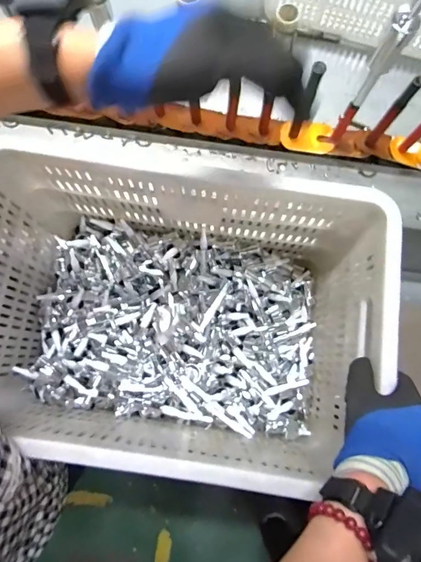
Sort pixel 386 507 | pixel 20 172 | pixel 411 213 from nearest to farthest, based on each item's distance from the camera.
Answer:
pixel 386 507 → pixel 20 172 → pixel 411 213

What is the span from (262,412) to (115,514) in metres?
1.066

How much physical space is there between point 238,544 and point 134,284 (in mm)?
1055

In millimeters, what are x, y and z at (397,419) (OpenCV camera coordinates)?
(187, 137, 368)

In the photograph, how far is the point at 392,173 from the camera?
604mm

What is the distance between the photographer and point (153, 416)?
1.886ft

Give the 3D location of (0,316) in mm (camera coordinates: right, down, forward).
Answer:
(-304, 51, 535)

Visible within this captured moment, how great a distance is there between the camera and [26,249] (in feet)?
1.931

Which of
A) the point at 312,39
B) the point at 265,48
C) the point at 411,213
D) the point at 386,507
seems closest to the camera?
the point at 265,48

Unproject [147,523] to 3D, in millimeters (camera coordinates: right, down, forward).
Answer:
(-224, 852, 1302)

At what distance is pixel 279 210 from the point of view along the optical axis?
0.520 metres

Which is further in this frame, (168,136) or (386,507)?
(168,136)

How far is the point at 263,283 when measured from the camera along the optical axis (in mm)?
644

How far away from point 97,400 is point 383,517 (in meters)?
0.432

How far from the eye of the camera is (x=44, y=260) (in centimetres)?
65.2

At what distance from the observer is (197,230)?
0.642m

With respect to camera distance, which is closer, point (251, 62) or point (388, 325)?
point (251, 62)

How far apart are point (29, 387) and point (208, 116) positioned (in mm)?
554

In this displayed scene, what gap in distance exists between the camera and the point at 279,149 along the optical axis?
1.971 feet

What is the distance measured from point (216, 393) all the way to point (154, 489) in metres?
0.983

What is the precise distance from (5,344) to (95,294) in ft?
0.503

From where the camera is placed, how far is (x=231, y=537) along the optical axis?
126.8cm

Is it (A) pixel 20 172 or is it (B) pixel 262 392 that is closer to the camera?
(A) pixel 20 172
